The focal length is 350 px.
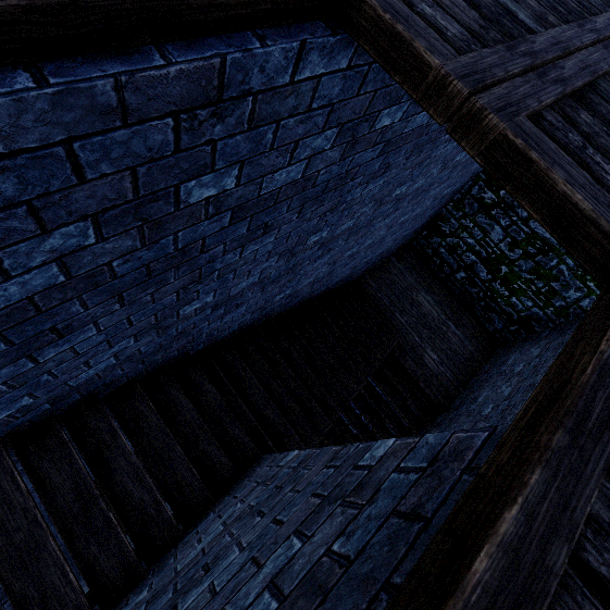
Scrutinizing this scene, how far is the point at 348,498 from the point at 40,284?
159cm

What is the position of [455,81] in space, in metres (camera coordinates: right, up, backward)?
(0.54, 0.81, -1.25)

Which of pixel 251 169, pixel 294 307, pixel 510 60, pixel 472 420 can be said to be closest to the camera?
pixel 510 60

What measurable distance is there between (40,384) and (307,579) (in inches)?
86.0

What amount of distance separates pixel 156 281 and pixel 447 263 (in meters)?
9.56

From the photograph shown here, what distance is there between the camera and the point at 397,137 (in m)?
2.88

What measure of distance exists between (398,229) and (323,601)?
7.06 meters

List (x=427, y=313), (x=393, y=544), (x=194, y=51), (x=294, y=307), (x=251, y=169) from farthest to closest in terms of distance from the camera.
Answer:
(x=427, y=313)
(x=294, y=307)
(x=251, y=169)
(x=194, y=51)
(x=393, y=544)

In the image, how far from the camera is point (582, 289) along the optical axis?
8.02m

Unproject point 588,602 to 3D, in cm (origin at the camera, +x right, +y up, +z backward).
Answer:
(51, -53, -66)

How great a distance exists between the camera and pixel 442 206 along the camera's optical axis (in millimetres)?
8836

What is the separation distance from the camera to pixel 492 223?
869cm

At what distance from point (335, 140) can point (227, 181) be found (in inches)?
32.9

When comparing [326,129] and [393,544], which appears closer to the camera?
[393,544]

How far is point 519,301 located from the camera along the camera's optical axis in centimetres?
923

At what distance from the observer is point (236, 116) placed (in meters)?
1.44

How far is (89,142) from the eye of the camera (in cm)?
110

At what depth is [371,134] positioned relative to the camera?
2.49 meters

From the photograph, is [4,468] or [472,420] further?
[472,420]

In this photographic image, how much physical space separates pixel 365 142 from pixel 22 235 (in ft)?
7.22

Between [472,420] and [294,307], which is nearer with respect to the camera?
[294,307]

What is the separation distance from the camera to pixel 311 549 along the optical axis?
1.24 meters

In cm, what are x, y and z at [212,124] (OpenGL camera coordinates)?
(-38, 74, -139)
